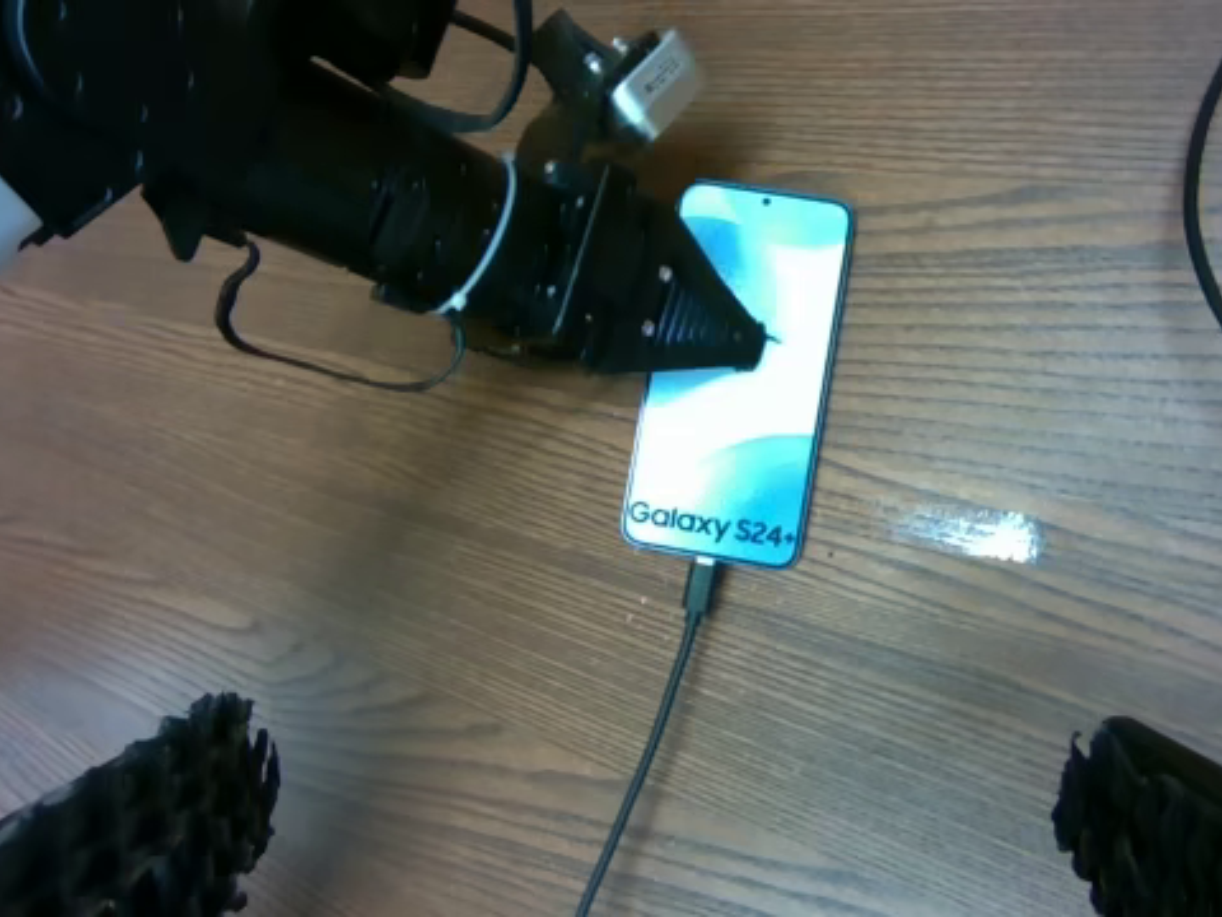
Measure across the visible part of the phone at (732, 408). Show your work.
Real span ≈ 16.0 cm
Endpoints: (708, 556), (769, 191)
Span in the image = sqrt((769 - 708)^2 + (556 - 191)^2) = 370 px
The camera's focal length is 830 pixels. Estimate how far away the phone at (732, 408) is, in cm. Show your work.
Depth = focal length * real span / span in the image = 830 * 16.0 / 370 = 35.9 cm
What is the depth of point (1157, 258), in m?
0.308
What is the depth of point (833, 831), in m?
0.335
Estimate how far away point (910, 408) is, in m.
0.340
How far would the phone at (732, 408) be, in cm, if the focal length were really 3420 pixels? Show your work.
Depth = focal length * real span / span in the image = 3420 * 16.0 / 370 = 147.9 cm
